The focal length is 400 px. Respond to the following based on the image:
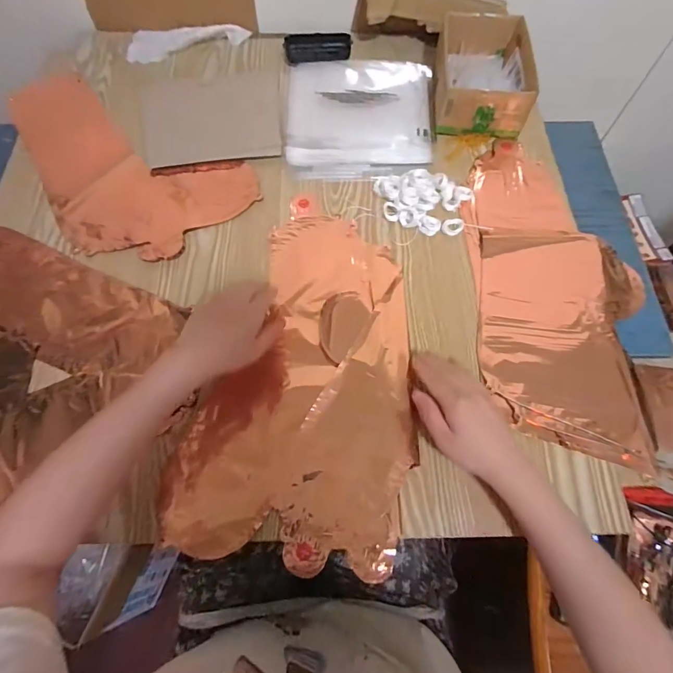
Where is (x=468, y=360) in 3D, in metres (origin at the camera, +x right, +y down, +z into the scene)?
(0.152, 0.027, 0.464)

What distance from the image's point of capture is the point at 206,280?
51.4cm

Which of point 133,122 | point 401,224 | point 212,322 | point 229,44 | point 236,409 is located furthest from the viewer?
point 229,44

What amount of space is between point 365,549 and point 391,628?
0.484 ft

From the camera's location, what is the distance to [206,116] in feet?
2.078

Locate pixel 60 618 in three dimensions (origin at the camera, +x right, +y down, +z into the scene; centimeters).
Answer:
(-51.8, 52.9, 75.8)

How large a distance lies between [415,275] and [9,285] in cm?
50.6

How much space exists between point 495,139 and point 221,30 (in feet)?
1.650

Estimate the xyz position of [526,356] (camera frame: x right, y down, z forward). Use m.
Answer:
(0.220, 0.023, 0.466)

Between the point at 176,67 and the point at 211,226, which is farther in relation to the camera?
the point at 176,67

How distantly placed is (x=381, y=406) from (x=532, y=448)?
0.164 m

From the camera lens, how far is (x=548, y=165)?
579 mm

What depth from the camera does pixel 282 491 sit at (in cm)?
40.9

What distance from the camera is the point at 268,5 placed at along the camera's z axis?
2.234ft

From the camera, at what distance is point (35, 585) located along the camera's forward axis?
0.993 feet

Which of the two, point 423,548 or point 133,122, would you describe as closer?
point 423,548

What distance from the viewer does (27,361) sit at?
0.467 metres

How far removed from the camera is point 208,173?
580 mm

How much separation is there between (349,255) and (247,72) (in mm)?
400

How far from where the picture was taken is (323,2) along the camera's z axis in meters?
0.679

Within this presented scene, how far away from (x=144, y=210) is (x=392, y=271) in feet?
1.158

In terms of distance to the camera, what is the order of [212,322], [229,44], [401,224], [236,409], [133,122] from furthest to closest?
1. [229,44]
2. [133,122]
3. [401,224]
4. [236,409]
5. [212,322]

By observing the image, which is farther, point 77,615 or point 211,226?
point 77,615
